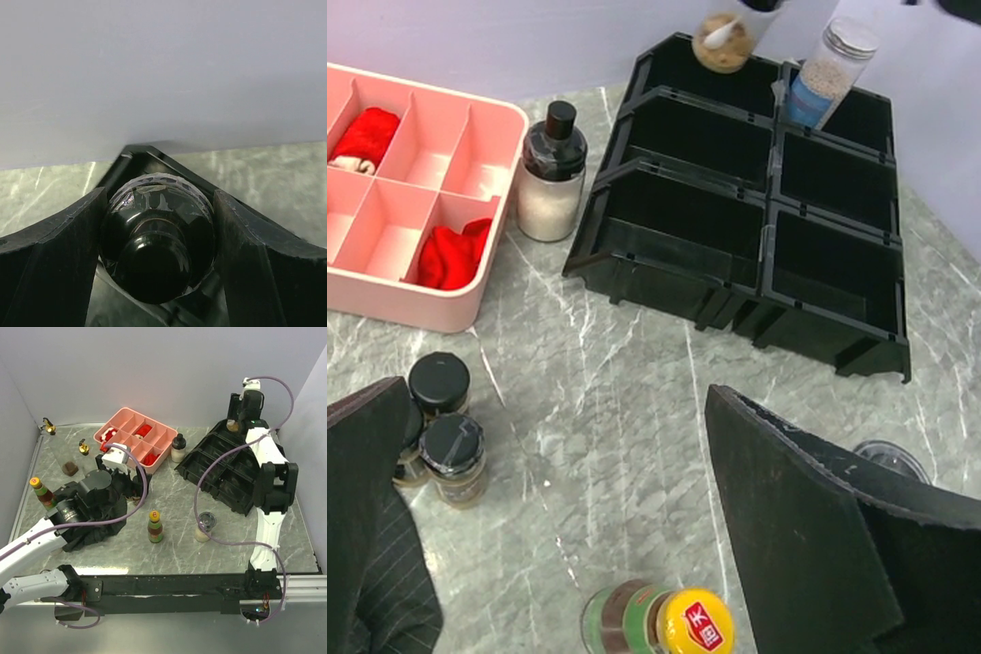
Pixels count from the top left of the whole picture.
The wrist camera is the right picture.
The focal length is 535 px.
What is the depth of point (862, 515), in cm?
6.8
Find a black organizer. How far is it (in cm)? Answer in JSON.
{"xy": [770, 259], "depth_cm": 48.0}
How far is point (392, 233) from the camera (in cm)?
53.0
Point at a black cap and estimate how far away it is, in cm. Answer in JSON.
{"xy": [549, 170], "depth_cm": 47.8}
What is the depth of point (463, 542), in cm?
40.8
